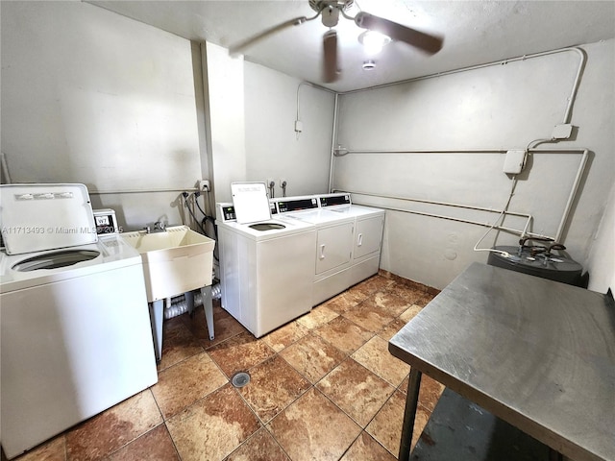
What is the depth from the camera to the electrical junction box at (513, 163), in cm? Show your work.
Edges: (514, 149), (514, 175)
Physical size parallel to the image plane ≈ 21.7 cm
Size in pixels = 175 − 149 = 26 px
Focal length ≈ 240 px
Distance from the camera = focal length × physical size ÷ size in pixels = 240 × 21.7 ÷ 26 = 200.3 cm
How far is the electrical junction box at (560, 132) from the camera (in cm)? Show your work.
Edges: (552, 131), (572, 131)
Physical size parallel to the image plane ≈ 15.4 cm
Size in pixels = 572 − 552 = 20 px
Distance from the camera = focal length × physical size ÷ size in pixels = 240 × 15.4 ÷ 20 = 184.8 cm
